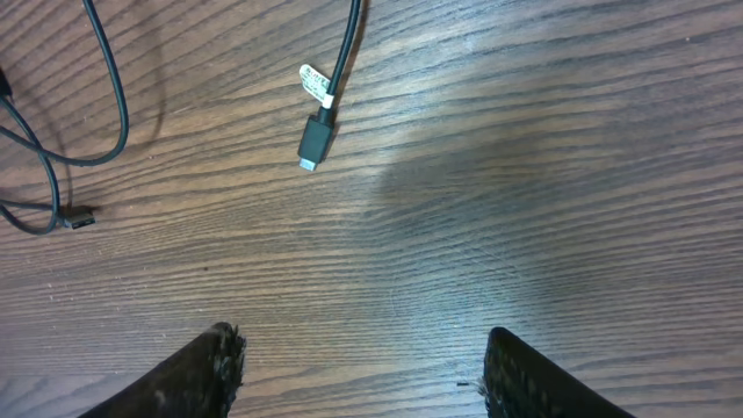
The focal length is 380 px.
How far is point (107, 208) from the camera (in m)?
0.234
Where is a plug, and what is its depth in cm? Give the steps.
Pixel: (318, 129)
Opposite edges: (303, 134), (330, 143)
Size in pixels = sqrt((330 - 303)^2 + (143 - 134)^2) = 28 px
Actual size ≈ 1.4 cm
Distance = focal length * actual size / size in pixels = 380 * 1.4 / 28 = 19.0 cm
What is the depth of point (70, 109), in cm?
21.8
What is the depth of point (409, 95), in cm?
16.6
